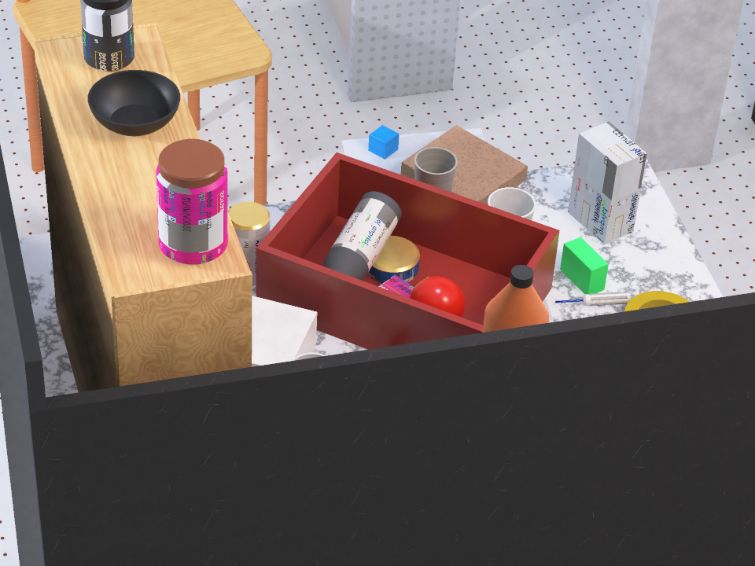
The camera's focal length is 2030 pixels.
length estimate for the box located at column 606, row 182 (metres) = 0.18
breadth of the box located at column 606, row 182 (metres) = 0.11
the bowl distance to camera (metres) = 2.62
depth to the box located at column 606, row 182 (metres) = 3.16
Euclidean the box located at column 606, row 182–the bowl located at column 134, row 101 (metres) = 0.86
